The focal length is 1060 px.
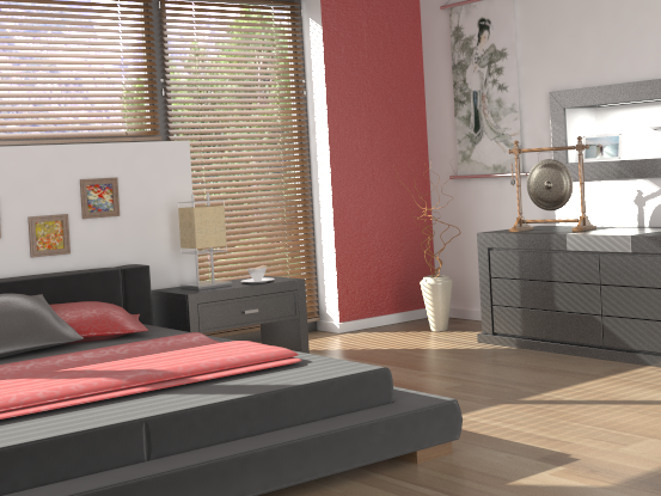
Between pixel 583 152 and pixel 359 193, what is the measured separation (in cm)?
143

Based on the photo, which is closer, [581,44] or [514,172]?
[581,44]

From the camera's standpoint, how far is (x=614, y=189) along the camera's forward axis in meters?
5.69

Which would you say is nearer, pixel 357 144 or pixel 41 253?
pixel 41 253

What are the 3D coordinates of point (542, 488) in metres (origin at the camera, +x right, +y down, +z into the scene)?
(0.64, 0.73, 3.22)

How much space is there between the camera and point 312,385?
3.48m

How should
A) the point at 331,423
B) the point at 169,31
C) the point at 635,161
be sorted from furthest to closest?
1. the point at 169,31
2. the point at 635,161
3. the point at 331,423

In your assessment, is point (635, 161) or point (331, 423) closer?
point (331, 423)

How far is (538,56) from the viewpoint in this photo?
19.8 ft

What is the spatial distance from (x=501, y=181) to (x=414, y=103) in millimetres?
850

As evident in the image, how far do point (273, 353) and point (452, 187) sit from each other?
3.16 meters

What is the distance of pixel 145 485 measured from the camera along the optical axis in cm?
297

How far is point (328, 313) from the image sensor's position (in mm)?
6601

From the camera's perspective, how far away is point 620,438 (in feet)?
12.2

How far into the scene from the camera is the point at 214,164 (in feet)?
20.5

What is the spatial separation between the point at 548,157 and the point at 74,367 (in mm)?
3205

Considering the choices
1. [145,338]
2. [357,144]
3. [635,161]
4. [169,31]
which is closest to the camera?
[145,338]

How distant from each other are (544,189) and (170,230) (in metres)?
2.02

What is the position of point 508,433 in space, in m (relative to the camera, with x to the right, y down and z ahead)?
(0.65, 0.68, 3.89)

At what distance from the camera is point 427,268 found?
22.7 ft

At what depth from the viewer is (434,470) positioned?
349 cm

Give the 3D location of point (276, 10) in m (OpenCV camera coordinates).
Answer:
(-0.33, -1.44, 6.39)

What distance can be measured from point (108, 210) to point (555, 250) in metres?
2.30
